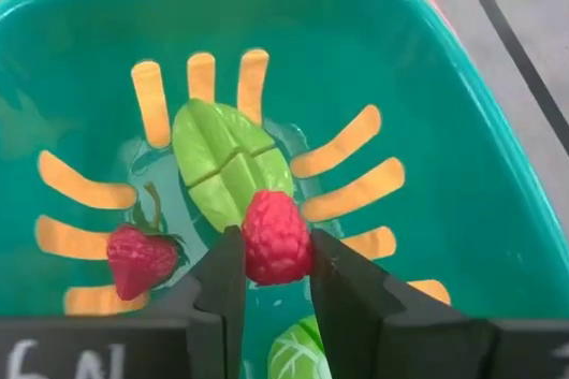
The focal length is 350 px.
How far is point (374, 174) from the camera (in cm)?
17.0
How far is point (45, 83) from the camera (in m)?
0.125
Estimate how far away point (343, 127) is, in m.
0.177
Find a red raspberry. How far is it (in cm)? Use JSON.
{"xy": [276, 236], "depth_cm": 10.0}
